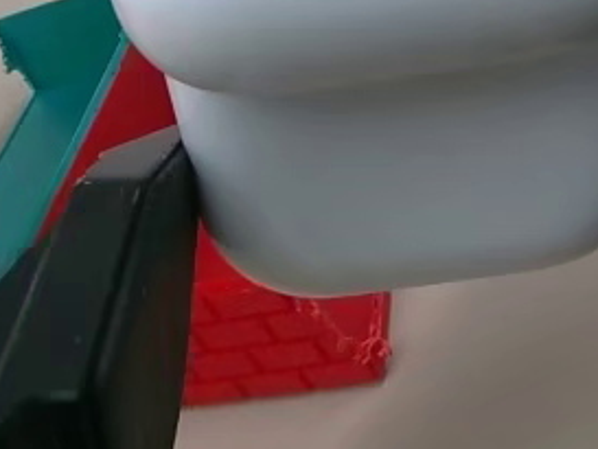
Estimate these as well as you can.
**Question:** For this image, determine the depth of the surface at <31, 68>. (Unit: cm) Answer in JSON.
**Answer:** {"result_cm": 30.3}

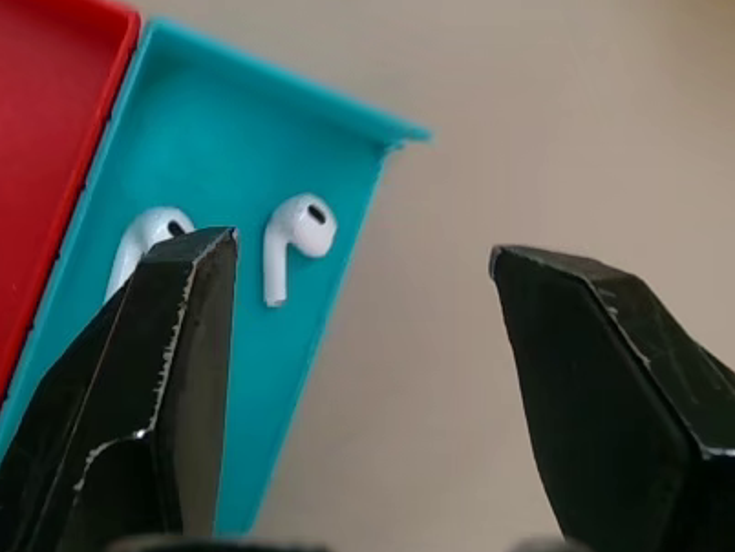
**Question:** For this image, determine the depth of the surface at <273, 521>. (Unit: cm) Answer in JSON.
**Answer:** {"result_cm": 19.9}

